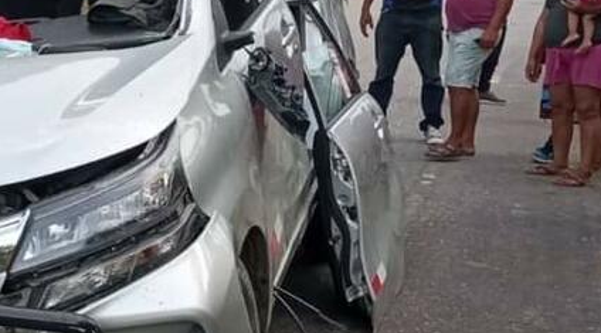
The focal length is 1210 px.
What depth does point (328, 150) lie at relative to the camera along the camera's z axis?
3932 mm

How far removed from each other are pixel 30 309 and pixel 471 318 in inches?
115

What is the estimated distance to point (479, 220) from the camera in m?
6.76

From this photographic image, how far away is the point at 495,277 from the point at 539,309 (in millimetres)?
461

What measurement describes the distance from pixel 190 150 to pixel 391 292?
162 cm

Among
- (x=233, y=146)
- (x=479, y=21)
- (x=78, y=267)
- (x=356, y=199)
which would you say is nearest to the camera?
(x=78, y=267)

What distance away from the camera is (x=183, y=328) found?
8.70ft

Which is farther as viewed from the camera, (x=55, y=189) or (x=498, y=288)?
(x=498, y=288)

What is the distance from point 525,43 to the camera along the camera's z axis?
17.6 m

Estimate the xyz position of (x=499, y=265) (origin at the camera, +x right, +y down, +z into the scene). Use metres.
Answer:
(0.96, 0.48, 5.87)

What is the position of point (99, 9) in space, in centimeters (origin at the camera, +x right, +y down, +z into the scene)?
(-65, -51, 388)

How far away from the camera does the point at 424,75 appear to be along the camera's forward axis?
836 cm

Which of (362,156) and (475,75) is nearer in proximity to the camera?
(362,156)

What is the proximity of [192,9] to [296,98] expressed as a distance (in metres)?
0.60

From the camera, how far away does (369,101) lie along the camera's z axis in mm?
4745

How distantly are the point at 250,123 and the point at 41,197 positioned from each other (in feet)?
2.91

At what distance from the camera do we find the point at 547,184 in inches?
306

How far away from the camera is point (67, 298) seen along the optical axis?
2.59 metres

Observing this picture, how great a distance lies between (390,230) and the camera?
14.8ft

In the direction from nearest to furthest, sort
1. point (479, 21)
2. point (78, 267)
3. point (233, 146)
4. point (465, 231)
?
point (78, 267)
point (233, 146)
point (465, 231)
point (479, 21)

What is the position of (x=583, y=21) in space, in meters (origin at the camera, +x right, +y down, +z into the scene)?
(1.73, -0.88, 7.51)

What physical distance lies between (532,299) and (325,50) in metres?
1.48

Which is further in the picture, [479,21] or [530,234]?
[479,21]
